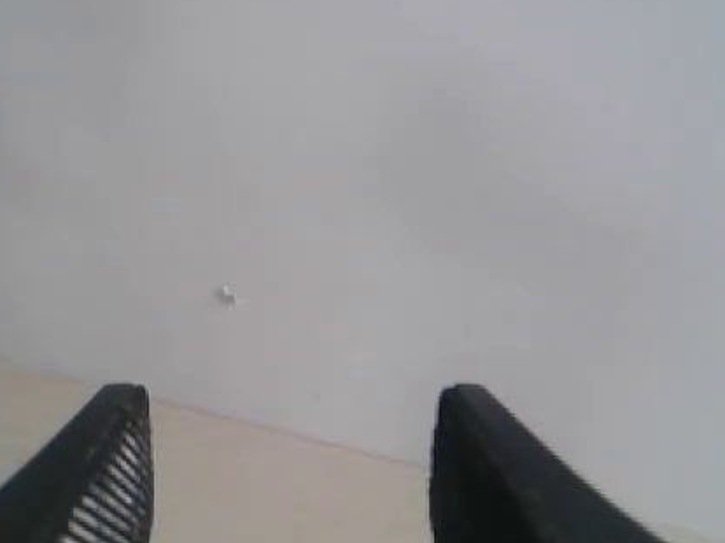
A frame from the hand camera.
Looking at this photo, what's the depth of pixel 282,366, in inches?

29.6

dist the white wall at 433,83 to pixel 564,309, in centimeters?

18.9

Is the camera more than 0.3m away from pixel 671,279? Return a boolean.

true

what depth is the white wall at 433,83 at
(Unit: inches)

24.1

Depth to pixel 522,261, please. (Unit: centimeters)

64.2

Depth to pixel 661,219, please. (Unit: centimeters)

59.6

